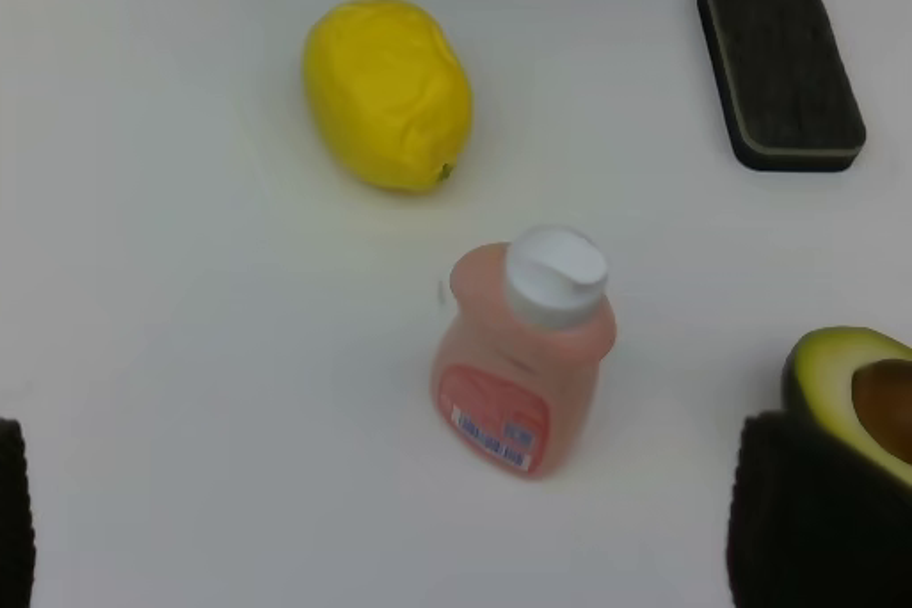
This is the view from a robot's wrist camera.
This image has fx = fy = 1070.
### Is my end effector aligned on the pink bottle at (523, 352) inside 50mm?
No

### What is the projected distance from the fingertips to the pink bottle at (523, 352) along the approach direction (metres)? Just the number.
0.183

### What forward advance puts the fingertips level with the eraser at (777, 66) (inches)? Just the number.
13.4

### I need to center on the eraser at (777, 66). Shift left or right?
right

